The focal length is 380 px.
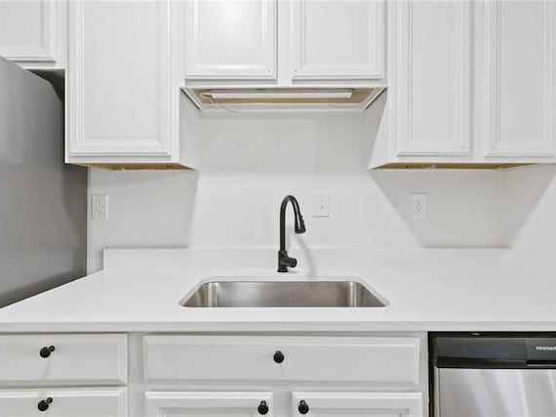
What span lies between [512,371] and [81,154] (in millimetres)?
1584

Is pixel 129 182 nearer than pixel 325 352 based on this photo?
No

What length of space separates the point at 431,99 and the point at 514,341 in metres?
0.87

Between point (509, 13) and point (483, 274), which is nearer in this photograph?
point (509, 13)

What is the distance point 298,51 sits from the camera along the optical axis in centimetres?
143

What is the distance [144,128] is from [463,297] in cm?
131

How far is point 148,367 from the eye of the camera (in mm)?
1068

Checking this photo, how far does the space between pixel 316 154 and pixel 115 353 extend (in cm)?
120

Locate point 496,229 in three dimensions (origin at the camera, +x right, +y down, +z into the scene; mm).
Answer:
(1045, 100, 1827)

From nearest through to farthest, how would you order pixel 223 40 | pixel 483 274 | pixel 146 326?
pixel 146 326, pixel 223 40, pixel 483 274

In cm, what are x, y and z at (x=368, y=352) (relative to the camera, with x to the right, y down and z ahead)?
(25, 41, 107)

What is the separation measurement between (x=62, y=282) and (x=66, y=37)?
986 millimetres

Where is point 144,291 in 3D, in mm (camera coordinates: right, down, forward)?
(-495, 306, 1399)

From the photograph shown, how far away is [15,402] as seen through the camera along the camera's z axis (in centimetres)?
104

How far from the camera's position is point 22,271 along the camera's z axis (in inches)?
52.6

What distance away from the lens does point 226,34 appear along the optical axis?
1.43 meters

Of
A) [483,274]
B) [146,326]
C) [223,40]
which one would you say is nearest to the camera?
[146,326]

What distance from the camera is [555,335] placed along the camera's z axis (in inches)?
42.6

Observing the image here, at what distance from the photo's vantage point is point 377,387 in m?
1.08

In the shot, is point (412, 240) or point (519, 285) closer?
point (519, 285)

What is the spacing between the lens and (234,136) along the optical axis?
1.82 m

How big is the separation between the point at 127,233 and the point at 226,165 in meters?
0.58

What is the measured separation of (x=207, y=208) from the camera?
1.82 meters
